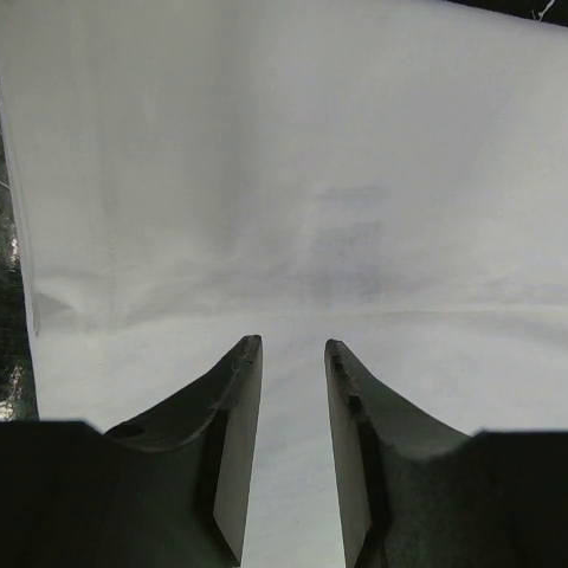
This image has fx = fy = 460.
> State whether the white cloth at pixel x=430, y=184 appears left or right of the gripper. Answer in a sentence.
The lateral correction needed for the white cloth at pixel x=430, y=184 is to the right.
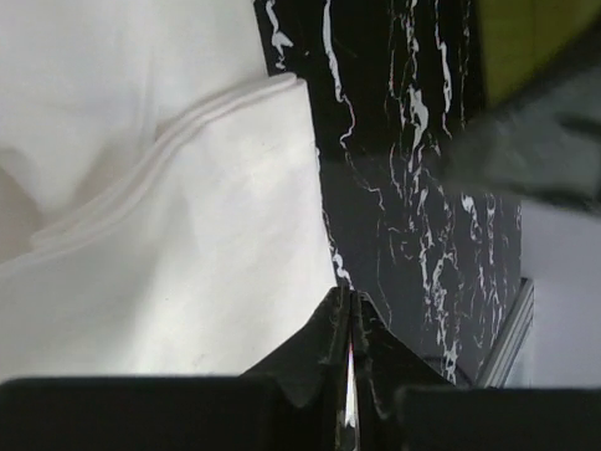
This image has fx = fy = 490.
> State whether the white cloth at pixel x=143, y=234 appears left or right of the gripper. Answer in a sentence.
The lateral correction needed for the white cloth at pixel x=143, y=234 is to the left.
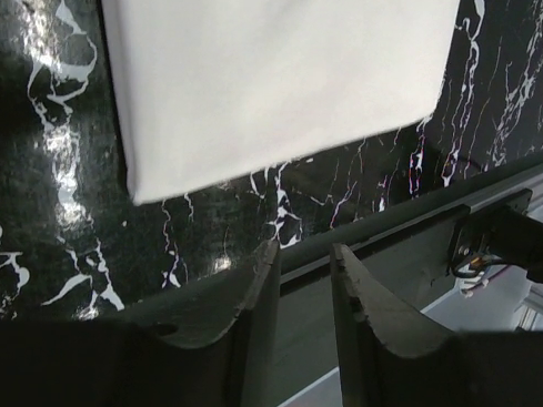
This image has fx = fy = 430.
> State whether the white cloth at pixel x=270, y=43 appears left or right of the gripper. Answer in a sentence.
The lateral correction needed for the white cloth at pixel x=270, y=43 is to the left.
